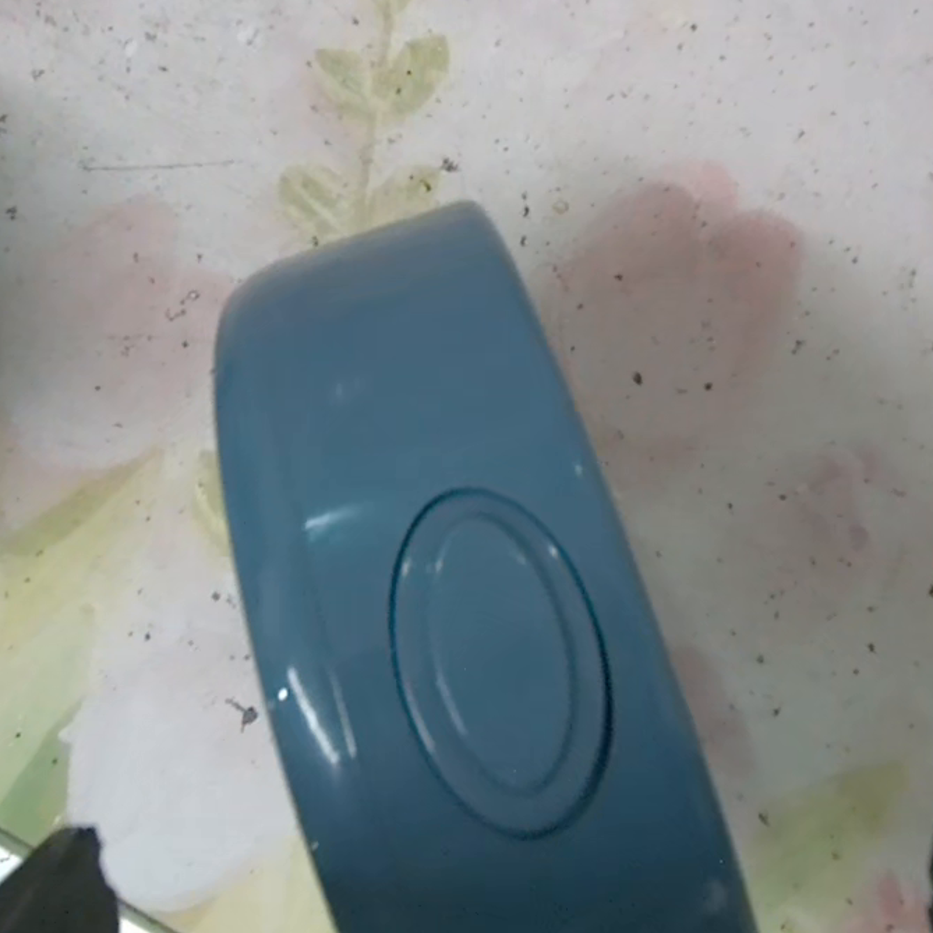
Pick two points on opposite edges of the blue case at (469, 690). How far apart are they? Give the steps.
Actual span ≈ 3.8 cm
Edge pixels: (283, 753), (656, 629)
Span in pixels = √((656 - 283)² + (753 - 629)²) = 393 px
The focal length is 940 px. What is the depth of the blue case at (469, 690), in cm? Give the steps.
Distance = focal length × actual span / span in pixels = 940 × 3.8 / 393 = 9.1 cm
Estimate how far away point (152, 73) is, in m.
0.245
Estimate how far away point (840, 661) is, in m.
0.207
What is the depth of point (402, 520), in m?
0.095
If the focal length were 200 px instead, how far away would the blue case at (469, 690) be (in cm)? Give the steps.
Distance = focal length × actual span / span in pixels = 200 × 3.8 / 393 = 1.9 cm
